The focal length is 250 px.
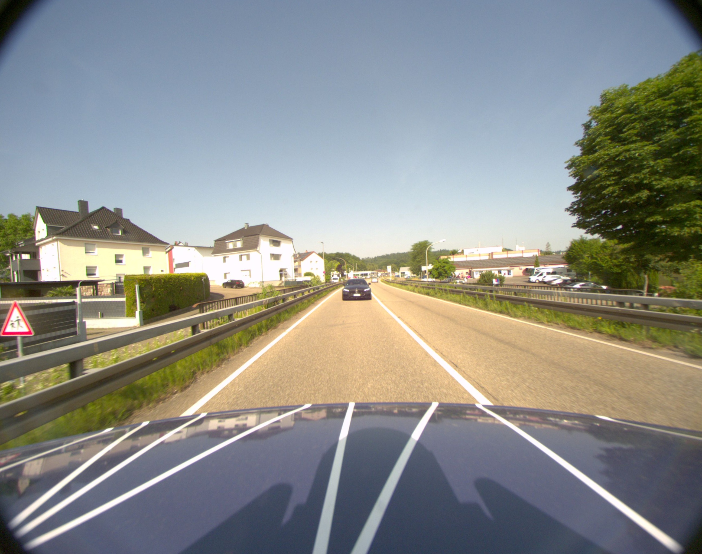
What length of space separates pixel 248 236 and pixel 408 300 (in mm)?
39006

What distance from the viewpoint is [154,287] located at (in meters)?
18.5

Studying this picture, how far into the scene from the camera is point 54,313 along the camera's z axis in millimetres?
12240

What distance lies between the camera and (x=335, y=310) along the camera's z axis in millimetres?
12575

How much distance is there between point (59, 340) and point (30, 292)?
53.4 feet

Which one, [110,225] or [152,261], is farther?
[152,261]

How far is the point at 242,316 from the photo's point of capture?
6589 mm

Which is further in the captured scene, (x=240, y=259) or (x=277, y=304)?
(x=240, y=259)

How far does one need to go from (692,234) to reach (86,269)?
4951 cm

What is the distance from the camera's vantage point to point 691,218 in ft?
31.2

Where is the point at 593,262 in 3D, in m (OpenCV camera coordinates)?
(30.79, -2.21, 31.45)

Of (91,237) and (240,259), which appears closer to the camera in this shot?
(91,237)

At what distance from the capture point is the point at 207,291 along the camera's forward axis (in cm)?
2800

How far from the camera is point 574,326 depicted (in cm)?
662

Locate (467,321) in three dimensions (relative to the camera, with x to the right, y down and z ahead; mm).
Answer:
(4512, 1625, 9687)

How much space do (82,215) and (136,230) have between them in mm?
5431

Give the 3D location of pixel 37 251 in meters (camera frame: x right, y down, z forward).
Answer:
(-38.98, -3.44, 30.49)

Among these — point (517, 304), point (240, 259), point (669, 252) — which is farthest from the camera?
point (240, 259)

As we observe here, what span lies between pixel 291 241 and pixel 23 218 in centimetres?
4989

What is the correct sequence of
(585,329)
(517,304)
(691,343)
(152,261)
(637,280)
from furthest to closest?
(152,261) > (637,280) > (517,304) > (585,329) > (691,343)

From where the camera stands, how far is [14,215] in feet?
145

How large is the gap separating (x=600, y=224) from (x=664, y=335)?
10.7m

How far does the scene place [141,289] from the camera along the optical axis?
56.8ft
